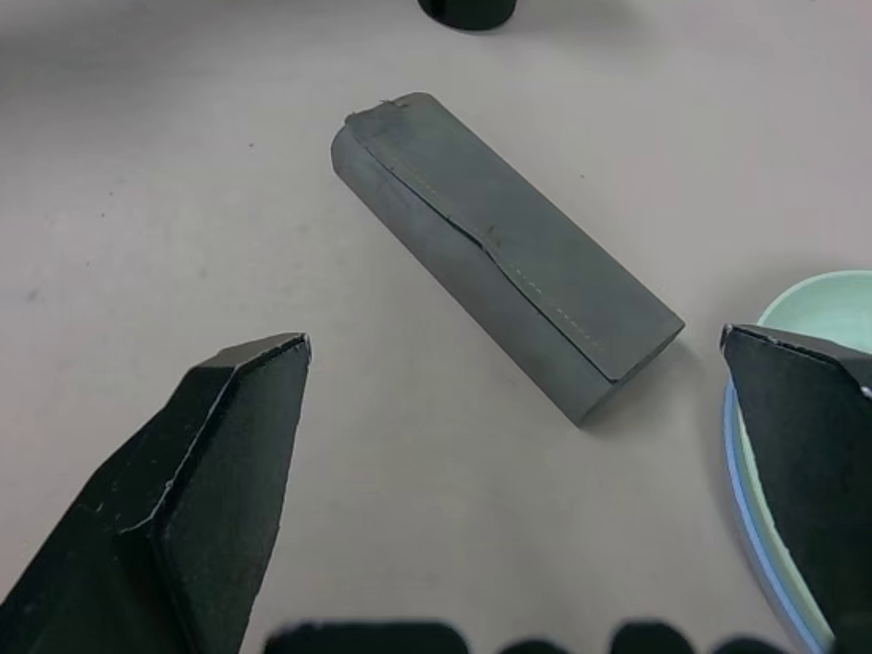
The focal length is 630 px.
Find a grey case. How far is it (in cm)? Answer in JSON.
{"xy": [559, 304], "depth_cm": 21.7}
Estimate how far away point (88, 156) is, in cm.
25.6
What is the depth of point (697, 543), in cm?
20.2
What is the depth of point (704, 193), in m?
0.310
